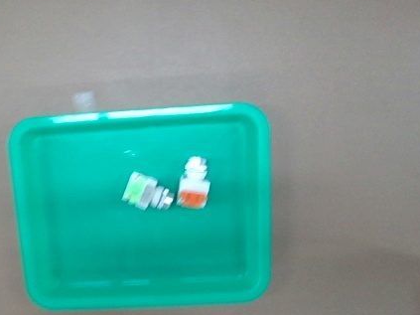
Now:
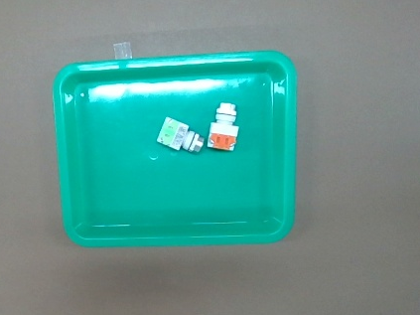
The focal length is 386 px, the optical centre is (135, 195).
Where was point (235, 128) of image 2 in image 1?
[206, 184]
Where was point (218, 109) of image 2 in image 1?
[188, 165]
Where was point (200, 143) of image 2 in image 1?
[169, 200]
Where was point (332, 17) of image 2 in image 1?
[305, 65]
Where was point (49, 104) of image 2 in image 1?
[5, 160]
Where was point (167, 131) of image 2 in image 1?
[134, 188]
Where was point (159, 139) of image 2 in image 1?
[125, 197]
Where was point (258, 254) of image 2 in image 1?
[235, 311]
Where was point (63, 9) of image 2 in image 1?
[17, 57]
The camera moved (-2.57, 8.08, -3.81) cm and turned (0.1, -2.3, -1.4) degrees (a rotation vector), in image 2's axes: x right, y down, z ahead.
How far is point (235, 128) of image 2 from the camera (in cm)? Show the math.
Match in image 1: (206, 184)
Lens distortion: small
With the camera's turn undone = (206, 184) rotated by (-0.1, 2.3, 1.4) degrees = (222, 187)
Disparity in y = 187 − 128 = 59 px
Pixels from centre = 187 − 195 = -8 px
Depth = (focal length × move down − pixels from centre × move ahead) / disparity = (386 × 8.08 − (-8) × (-3.81)) / 59 = (3118.88 − 30.48) / 59 = 3088.4 / 59 = 52.3 cm
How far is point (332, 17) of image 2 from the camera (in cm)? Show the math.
Match in image 1: (305, 65)
Lens distortion: small
With the camera's turn undone = (305, 65) rotated by (-0.1, 2.3, 1.4) degrees = (327, 68)
Disparity in y = 68 − 17 = 51 px
Pixels from centre = 68 − 195 = -127 px
Depth = (focal length × move down − pixels from centre × move ahead) / disparity = (386 × 8.08 − (-127) × (-3.81)) / 51 = (3118.88 − 483.87) / 51 = 2635.01 / 51 = 51.7 cm
